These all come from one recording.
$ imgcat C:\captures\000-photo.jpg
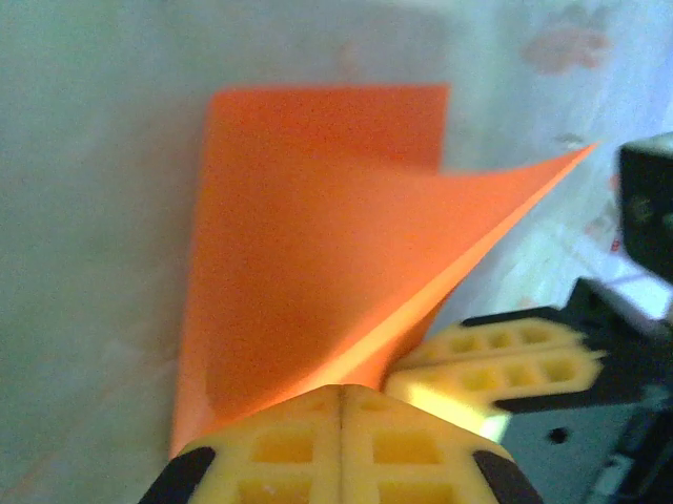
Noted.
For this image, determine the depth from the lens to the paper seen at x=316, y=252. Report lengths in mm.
96 millimetres
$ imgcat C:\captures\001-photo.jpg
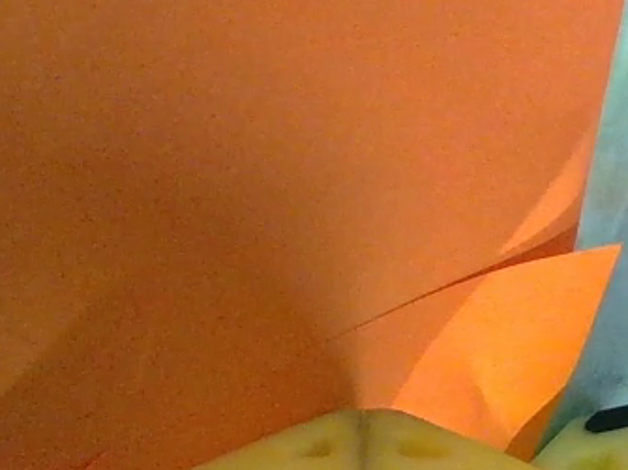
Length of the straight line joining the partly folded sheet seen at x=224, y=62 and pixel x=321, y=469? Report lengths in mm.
42 millimetres
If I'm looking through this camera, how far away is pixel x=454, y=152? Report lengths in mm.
91 millimetres
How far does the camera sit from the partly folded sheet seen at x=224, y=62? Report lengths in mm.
61 millimetres
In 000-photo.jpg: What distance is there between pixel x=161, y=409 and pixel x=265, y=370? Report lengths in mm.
24 millimetres
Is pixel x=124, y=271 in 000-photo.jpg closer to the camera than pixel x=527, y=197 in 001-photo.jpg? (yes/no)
Yes
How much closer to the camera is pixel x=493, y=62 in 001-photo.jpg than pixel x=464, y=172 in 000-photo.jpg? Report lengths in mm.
56 millimetres
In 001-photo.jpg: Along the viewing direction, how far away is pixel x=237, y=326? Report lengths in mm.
75 millimetres
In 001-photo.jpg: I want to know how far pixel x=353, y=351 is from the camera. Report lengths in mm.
90 millimetres
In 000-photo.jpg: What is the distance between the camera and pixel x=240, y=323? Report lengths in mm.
84 millimetres
